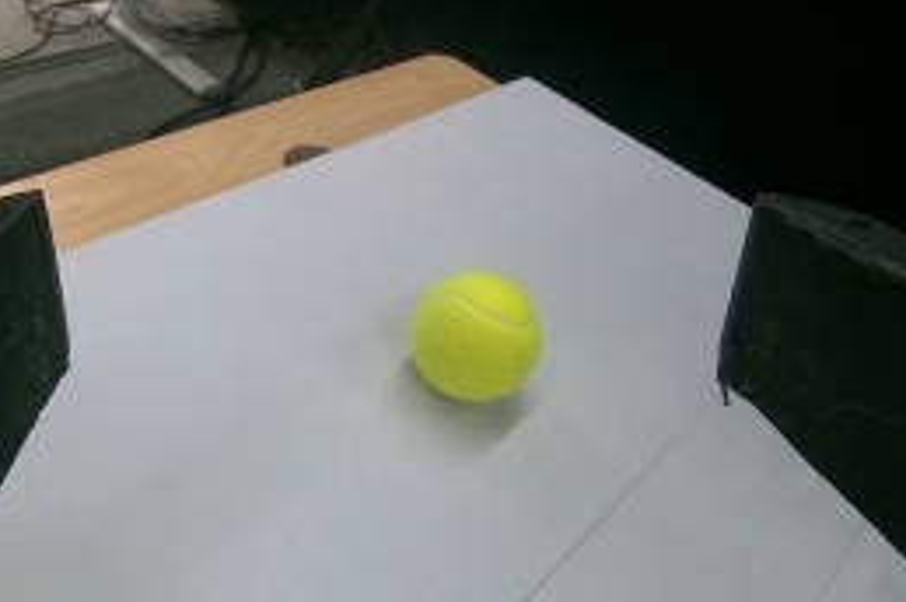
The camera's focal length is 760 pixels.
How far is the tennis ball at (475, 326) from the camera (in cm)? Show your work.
Real size ≈ 6.4 cm
Edge pixels: (475, 271), (475, 400)
Size in pixels = 400 - 271 = 129 px
Depth = focal length * real size / size in pixels = 760 * 6.4 / 129 = 37.7 cm
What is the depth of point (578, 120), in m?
0.669
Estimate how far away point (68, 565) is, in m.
0.296
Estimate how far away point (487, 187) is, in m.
0.559
